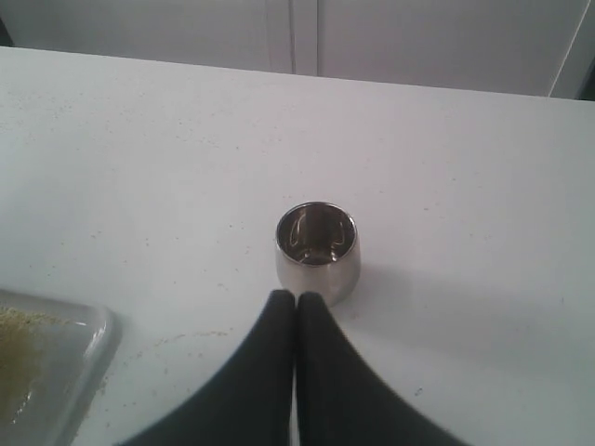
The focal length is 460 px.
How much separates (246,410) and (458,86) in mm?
1150

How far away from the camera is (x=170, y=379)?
37.7cm

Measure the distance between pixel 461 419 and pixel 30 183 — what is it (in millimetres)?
520

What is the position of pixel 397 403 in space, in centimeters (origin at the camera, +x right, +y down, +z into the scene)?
(1.6, 3.1, 7.2)

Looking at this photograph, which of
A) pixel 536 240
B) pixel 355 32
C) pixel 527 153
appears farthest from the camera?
pixel 355 32

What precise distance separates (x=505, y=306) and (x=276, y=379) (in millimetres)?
386

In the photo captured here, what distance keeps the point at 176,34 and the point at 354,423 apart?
1237 millimetres

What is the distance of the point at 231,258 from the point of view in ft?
1.506

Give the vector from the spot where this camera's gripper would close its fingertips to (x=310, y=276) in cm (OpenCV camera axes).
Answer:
(1.1, 2.6, 24.2)

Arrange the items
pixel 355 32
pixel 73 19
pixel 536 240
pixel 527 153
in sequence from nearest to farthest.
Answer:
pixel 536 240 < pixel 527 153 < pixel 355 32 < pixel 73 19

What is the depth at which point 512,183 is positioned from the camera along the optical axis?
1.678ft

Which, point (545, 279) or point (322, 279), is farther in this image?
point (545, 279)

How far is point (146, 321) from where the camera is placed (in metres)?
0.415

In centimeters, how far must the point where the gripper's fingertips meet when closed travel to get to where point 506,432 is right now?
29.8

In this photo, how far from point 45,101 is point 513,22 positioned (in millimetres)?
905

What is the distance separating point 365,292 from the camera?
424 millimetres

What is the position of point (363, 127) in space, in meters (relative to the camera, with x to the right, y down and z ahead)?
(0.087, -0.098, 0.595)

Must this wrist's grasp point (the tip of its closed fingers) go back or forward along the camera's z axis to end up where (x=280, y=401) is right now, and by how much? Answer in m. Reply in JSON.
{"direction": "back", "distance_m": 0.050}

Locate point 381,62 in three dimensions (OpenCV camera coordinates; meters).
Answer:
(0.203, -0.335, 1.097)

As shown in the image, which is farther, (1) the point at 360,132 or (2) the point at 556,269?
(1) the point at 360,132

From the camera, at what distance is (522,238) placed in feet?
1.503

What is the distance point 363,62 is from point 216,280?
818mm

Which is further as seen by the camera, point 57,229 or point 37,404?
point 57,229

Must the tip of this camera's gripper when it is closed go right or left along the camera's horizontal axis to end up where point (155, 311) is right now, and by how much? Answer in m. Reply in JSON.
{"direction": "left", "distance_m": 0.128}

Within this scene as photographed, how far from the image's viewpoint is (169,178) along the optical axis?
1.793 ft

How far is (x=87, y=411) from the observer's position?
0.363m

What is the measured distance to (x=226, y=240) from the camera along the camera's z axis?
47.5cm
